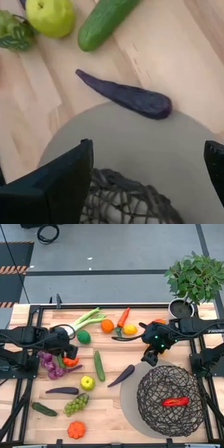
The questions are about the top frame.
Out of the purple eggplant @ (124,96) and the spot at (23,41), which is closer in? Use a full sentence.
Comparing the purple eggplant @ (124,96) with the spot at (23,41), the nearer to the camera is the purple eggplant @ (124,96).
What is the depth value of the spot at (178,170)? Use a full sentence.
The depth of the spot at (178,170) is 275 millimetres.
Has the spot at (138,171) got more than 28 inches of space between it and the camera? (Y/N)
N.
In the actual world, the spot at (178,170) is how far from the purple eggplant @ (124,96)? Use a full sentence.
A straight line from the spot at (178,170) to the purple eggplant @ (124,96) would be 129 millimetres long.
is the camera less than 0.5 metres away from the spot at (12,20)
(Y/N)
Y.
